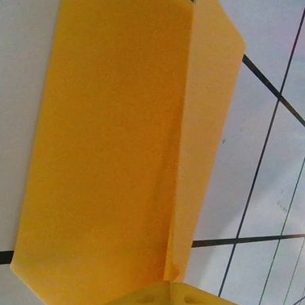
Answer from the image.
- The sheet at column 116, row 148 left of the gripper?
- Yes.
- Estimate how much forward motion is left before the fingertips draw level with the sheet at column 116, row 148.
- 3.4 cm more.
